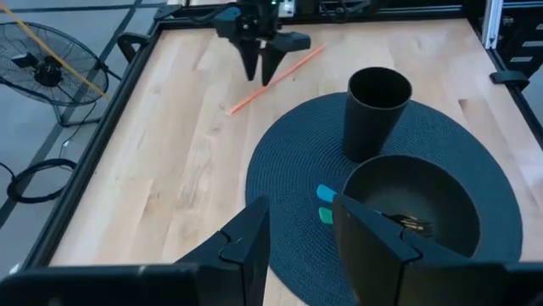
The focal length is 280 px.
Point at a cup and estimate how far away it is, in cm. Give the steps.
Location: (379, 87)
Edges: (345, 111), (398, 118)
Size in pixels = sqrt((398 - 345)^2 + (118 - 111)^2) = 53 px
True size ≈ 6.4 cm
Depth = focal length * true size / size in pixels = 280 * 6.4 / 53 = 33.8 cm
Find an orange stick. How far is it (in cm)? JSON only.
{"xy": [317, 50], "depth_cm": 59.5}
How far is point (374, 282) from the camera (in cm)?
7.2
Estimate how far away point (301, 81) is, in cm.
54.8
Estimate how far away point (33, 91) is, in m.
1.607
